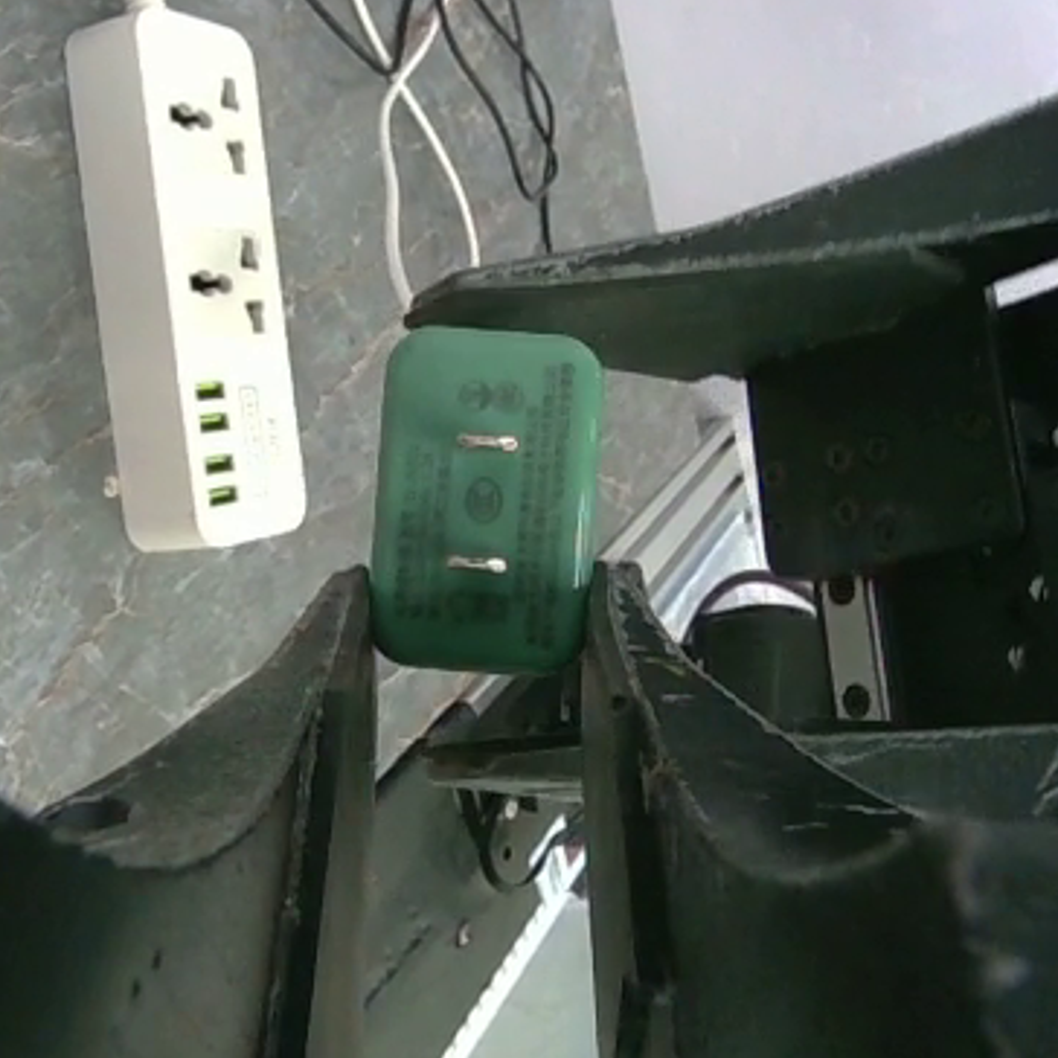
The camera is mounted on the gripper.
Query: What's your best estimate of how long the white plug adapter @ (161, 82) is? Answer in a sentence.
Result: In real life, the white plug adapter @ (161, 82) is about 0.156 meters long.
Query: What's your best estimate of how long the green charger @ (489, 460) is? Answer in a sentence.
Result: In real life, the green charger @ (489, 460) is about 0.040 meters long.
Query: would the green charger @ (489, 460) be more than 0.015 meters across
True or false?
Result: true
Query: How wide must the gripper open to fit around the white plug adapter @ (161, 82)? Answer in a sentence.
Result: Width-wise, the white plug adapter @ (161, 82) comes in at 0.056 meters.
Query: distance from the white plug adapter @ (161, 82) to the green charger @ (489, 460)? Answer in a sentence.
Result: The 3D distance between the white plug adapter @ (161, 82) and the green charger @ (489, 460) comes to 0.239 meters.
